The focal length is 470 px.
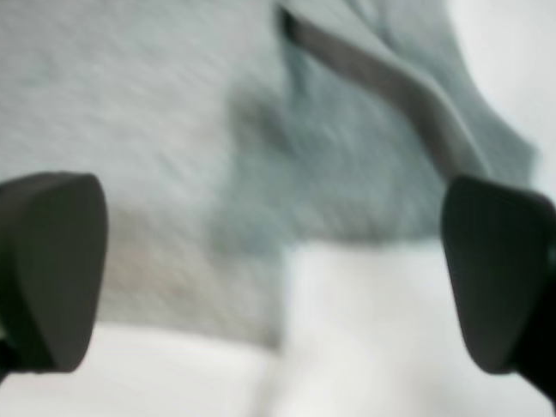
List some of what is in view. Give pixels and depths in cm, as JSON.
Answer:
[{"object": "cloth", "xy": [20, 95], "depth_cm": 25.3}]

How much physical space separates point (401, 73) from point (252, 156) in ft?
0.239

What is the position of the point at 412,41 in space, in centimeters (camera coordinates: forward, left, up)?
(20.4, -5.7, 7.1)

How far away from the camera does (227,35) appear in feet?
0.748

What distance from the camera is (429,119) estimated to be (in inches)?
7.74

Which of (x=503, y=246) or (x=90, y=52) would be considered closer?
(x=503, y=246)

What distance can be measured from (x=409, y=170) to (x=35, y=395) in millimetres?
205

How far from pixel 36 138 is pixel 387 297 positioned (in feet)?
0.635

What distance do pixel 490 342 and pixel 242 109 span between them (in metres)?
0.166

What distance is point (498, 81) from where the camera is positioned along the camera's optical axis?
194mm

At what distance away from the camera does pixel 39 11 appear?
10.13 inches

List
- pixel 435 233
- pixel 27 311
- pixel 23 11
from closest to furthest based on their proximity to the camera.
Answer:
pixel 27 311 → pixel 435 233 → pixel 23 11

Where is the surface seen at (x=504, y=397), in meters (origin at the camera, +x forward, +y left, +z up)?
(0.174, -0.085, -0.071)

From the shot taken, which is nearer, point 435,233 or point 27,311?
point 27,311

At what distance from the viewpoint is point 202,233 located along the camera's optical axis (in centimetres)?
21.5

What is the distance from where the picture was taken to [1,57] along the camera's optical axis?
0.260 m

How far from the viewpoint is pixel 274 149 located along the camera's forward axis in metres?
0.213

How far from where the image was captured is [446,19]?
203mm
